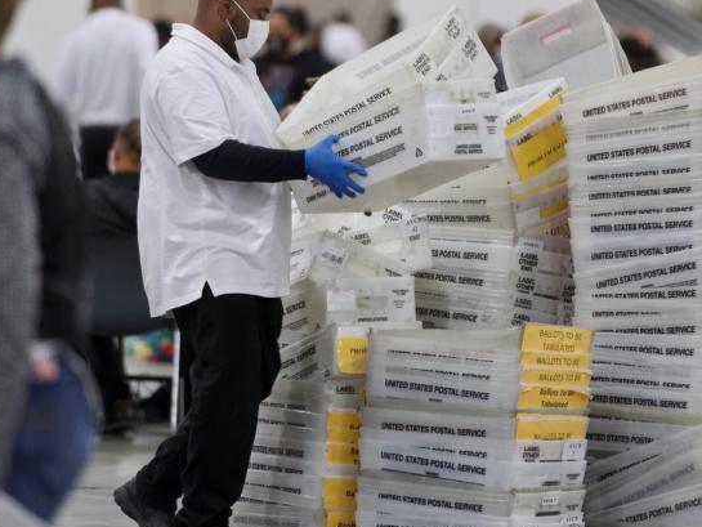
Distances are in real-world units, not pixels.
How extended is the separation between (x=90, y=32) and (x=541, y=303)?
1053cm

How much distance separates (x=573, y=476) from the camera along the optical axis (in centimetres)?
1263

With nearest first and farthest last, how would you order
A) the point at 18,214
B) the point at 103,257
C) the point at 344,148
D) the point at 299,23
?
the point at 18,214 → the point at 344,148 → the point at 103,257 → the point at 299,23

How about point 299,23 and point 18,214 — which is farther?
point 299,23

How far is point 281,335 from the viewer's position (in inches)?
528

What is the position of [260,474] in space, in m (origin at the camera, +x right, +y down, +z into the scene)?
(-0.30, 0.70, 13.25)

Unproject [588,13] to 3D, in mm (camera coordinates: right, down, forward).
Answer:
(827, -872, 13999)

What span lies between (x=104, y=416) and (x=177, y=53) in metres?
8.70

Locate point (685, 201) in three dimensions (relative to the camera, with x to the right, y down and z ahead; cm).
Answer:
(106, -19, 1266)

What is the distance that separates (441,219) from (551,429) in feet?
3.90

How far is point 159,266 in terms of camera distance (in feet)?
39.5

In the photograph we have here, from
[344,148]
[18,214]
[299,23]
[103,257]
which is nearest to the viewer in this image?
[18,214]

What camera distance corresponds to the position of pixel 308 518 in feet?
42.4

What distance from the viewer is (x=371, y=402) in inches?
501

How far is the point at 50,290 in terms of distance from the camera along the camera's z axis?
6151 millimetres

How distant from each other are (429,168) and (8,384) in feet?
20.8

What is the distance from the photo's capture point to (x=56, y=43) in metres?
27.6

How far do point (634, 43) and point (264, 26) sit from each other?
6.27 meters

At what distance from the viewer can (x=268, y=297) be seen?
12.1 m

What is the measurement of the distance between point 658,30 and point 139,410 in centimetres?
1806

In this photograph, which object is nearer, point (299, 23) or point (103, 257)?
point (103, 257)

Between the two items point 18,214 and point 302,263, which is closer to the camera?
point 18,214

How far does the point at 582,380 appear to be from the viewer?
12.6m
